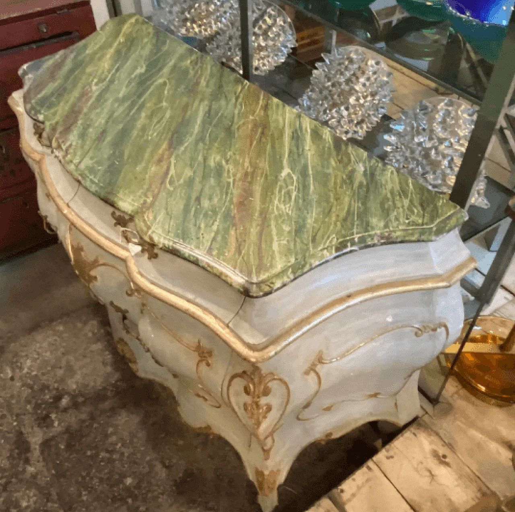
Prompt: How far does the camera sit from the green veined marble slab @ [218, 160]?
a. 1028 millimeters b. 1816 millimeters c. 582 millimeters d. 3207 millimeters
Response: b

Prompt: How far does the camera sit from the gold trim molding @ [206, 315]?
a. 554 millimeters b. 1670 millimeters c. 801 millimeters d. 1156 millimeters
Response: b

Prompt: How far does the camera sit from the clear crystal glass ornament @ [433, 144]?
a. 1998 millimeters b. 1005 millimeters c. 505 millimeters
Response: a

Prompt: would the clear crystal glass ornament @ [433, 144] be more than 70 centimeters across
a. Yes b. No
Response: b

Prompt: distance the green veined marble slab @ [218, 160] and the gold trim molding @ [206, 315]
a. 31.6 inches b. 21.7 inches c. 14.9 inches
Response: c

